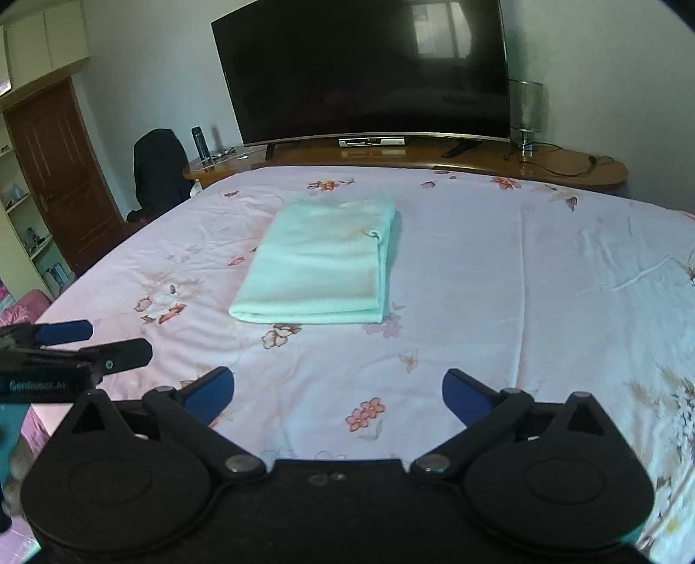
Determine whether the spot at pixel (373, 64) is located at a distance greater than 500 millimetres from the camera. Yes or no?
yes
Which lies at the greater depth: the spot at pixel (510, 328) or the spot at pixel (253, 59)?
the spot at pixel (253, 59)
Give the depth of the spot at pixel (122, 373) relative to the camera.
about 350 millimetres
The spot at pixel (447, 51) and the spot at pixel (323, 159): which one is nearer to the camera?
the spot at pixel (447, 51)
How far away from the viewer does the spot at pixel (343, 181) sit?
about 703 millimetres
